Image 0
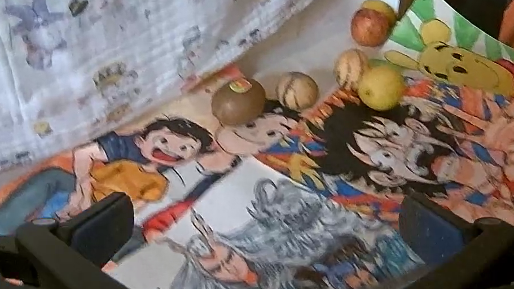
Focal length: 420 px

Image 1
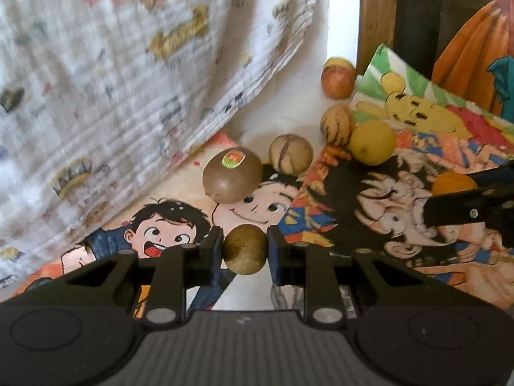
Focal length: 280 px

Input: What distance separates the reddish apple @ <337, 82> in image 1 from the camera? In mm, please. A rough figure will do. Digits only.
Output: 467
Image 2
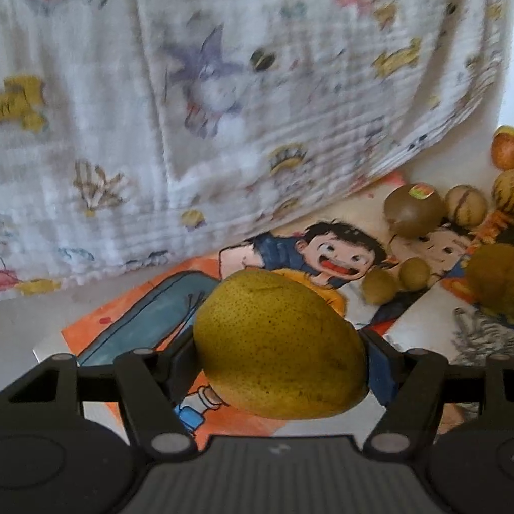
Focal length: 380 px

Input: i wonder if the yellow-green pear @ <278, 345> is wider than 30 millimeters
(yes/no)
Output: yes
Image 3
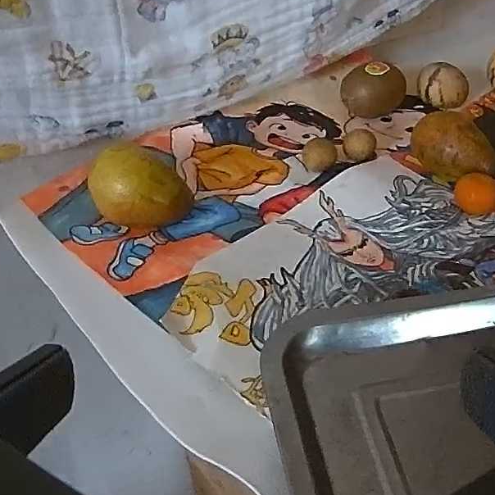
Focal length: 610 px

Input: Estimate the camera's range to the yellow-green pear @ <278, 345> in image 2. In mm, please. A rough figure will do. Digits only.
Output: 114
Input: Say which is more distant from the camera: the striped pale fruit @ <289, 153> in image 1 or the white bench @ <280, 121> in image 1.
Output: white bench
